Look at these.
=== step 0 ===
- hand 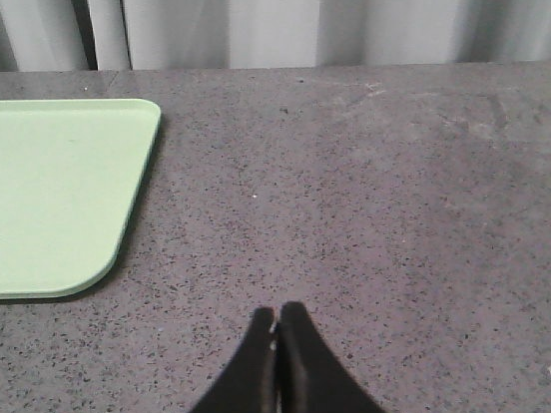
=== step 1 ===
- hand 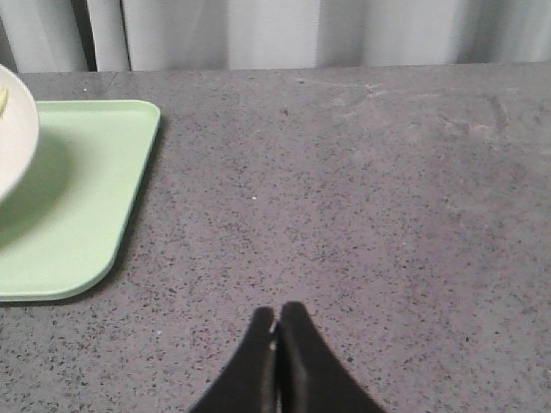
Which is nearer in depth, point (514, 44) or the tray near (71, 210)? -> The tray near (71, 210).
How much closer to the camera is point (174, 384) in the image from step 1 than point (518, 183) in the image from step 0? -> 140 mm.
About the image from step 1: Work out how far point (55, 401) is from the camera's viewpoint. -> 272 mm.
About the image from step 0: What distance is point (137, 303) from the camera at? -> 323 mm.
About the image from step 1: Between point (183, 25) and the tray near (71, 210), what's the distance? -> 303 mm.
